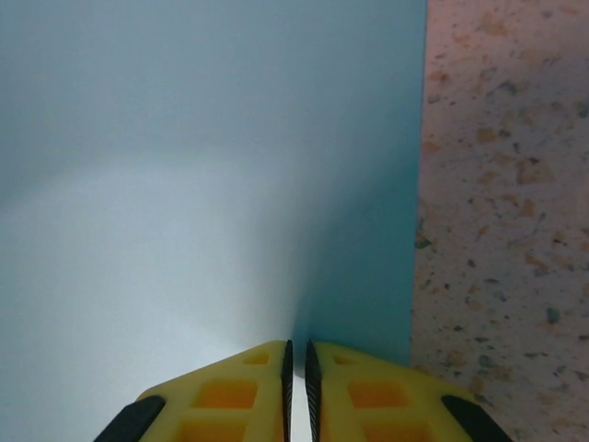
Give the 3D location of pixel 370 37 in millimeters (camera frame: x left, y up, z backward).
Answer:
(-14, 34, -66)

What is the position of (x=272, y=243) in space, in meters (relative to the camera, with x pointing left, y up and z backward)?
(0.006, -0.005, -0.087)

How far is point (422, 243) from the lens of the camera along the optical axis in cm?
7.3

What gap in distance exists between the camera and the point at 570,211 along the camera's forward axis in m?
0.060

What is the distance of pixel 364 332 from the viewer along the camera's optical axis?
3.26 inches

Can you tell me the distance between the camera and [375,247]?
0.076 metres

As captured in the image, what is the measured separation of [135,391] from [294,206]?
0.098 m

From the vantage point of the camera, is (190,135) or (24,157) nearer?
(190,135)

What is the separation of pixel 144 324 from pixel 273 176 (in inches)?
2.78

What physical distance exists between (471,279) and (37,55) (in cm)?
12.9

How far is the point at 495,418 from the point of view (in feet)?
0.248

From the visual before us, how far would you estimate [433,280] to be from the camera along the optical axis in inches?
2.90

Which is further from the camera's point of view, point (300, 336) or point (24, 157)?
point (24, 157)

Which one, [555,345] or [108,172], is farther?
[108,172]

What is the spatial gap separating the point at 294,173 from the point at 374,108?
0.021 metres

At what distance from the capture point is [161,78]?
0.287 ft

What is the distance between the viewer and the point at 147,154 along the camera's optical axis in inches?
3.77

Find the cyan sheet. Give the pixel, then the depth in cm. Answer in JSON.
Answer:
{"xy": [184, 184], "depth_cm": 9.3}
